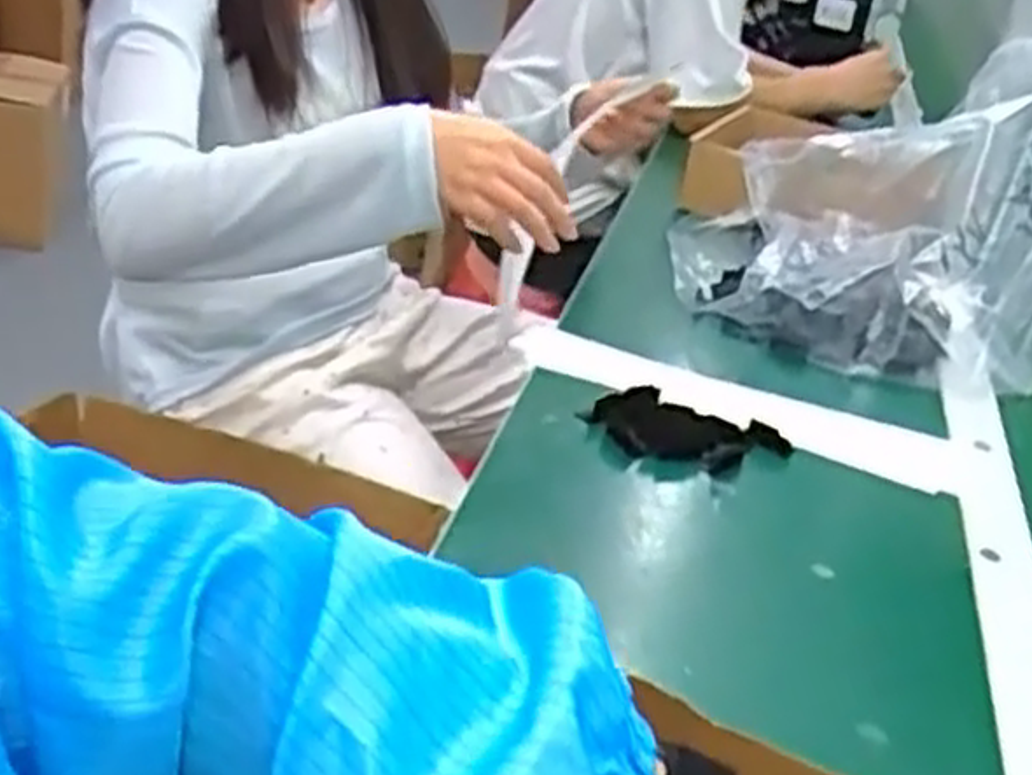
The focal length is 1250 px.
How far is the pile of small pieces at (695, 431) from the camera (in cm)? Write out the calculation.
Edge pixels: (602, 396), (786, 457)
Actual size ≈ 13.0 cm
Size in pixels = sqrt((786 - 602)^2 + (457 - 396)^2) = 194 px
Distance = focal length * actual size / size in pixels = 1250 * 13.0 / 194 = 83.8 cm
